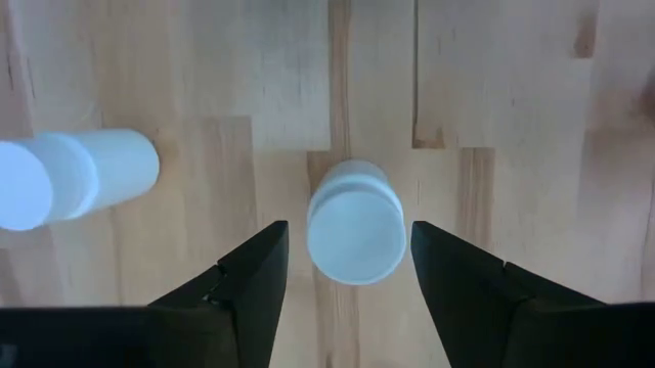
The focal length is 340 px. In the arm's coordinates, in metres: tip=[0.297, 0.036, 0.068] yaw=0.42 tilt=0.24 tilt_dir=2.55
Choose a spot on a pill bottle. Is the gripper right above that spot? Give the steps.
Pill bottle: at (354, 221)
Spot straight below the gripper: (358, 233)
Gap right in the picture ~ -0.001 m
Gap up in the picture ~ 0.005 m
Picture right, in the arm's axes = (cos(yaw), sin(yaw)) = (cos(0.42), sin(0.42)) = (0.913, 0.408)
Picture up, in the arm's axes = (-sin(yaw), cos(yaw)) = (-0.408, 0.913)
Move = gap right * picture right + gap up * picture up = -0.001 * (0.913, 0.408) + 0.005 * (-0.408, 0.913) = (-0.003, 0.004) m
Target = tip + move = (0.297, 0.036) + (-0.003, 0.004) = (0.294, 0.040) m
Distance to move = sqrt((-0.003)**2 + 0.004**2) = 0.005 m
Lined up (within 0.02 m)? 0.005 < 0.02, so yes
